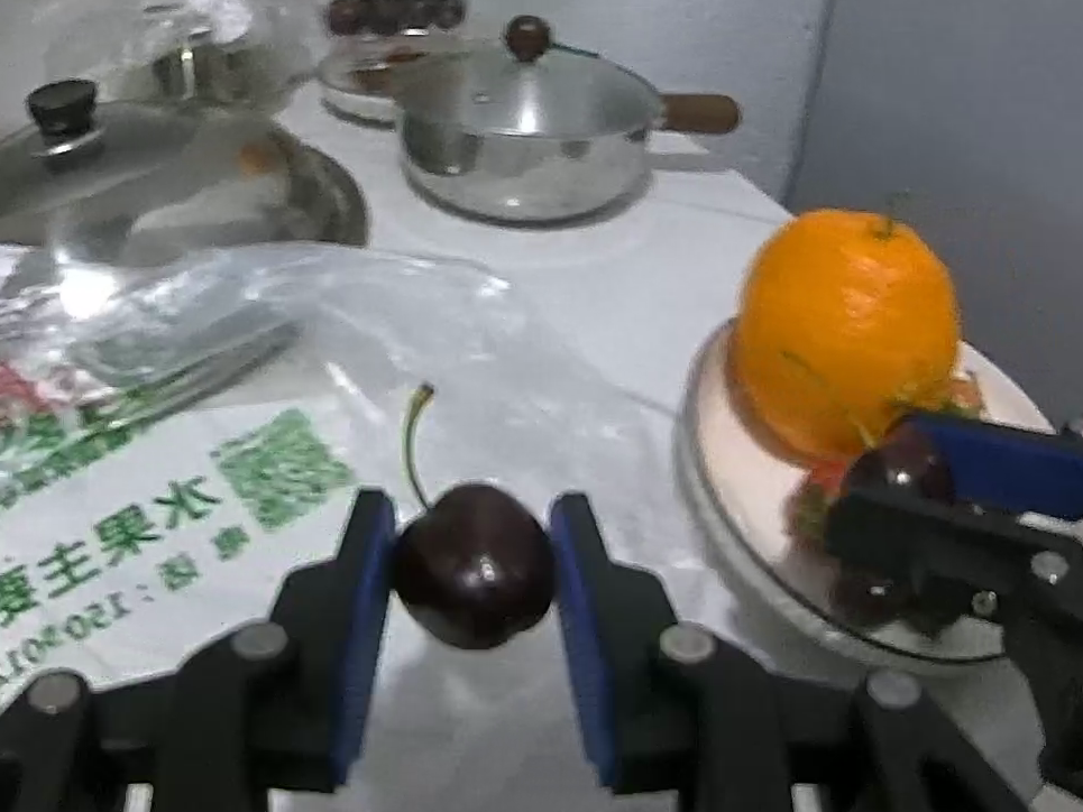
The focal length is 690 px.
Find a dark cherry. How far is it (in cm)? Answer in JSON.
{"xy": [473, 578], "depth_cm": 10.3}
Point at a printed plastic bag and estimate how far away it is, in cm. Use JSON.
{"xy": [80, 449], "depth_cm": 24.8}
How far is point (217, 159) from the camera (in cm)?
34.1
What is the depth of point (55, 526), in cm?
22.2
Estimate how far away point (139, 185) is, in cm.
31.2
